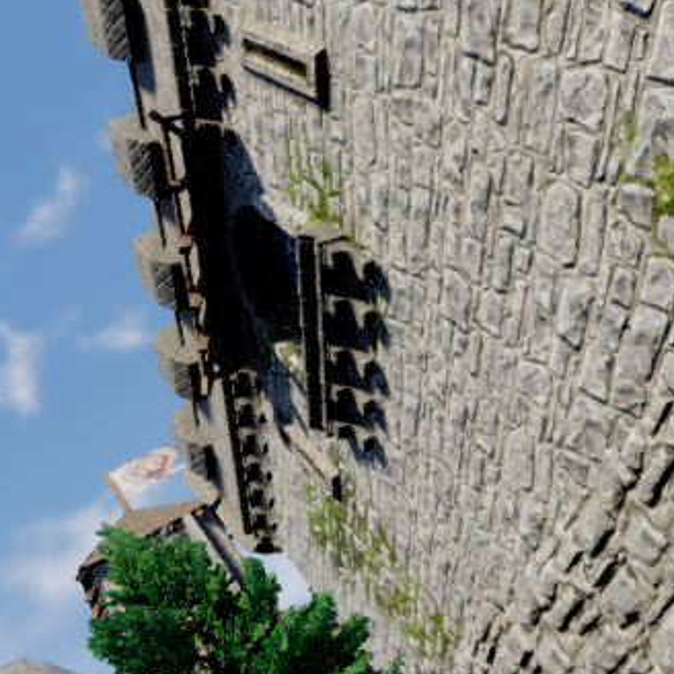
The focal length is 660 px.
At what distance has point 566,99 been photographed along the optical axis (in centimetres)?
595

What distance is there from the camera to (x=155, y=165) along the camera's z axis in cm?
1500

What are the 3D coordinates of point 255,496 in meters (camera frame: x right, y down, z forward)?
(-2.01, 4.23, 18.78)

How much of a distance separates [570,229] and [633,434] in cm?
230

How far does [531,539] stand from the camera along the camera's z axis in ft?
29.8

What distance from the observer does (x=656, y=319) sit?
597 centimetres

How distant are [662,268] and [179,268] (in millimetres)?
12841

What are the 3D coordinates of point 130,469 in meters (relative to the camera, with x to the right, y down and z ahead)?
(-12.35, 8.05, 44.68)

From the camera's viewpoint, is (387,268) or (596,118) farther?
(387,268)

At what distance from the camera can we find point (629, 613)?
707cm

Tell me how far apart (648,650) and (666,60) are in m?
6.15

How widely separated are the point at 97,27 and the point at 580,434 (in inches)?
490

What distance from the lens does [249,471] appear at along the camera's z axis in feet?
61.0

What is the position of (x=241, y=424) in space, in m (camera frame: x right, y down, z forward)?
(-2.26, 2.15, 17.55)

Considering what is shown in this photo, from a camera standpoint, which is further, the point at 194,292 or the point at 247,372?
the point at 247,372

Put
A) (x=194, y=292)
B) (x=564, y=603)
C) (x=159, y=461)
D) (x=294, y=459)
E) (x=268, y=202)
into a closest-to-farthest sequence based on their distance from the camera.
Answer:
(x=564, y=603) < (x=268, y=202) < (x=194, y=292) < (x=294, y=459) < (x=159, y=461)

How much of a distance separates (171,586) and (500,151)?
9.90m

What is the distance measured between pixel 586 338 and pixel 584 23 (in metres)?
3.21

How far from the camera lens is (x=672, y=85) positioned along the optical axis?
16.3ft

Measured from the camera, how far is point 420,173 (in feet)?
27.1

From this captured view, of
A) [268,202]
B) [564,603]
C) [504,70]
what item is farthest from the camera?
[268,202]

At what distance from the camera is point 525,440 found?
331 inches

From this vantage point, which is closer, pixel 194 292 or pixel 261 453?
pixel 194 292
